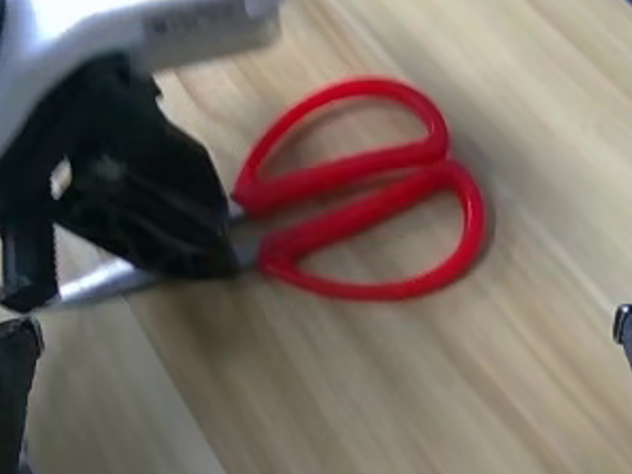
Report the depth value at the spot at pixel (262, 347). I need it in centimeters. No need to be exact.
28 cm.
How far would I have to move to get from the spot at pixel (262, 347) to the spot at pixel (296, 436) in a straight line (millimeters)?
Close to 33 mm.
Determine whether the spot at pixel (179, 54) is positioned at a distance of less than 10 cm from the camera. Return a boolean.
False
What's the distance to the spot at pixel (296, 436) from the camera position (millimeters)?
About 268 mm.
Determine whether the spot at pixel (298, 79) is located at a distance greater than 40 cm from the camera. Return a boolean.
False
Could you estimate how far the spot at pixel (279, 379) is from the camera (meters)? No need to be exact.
0.28 m or so.
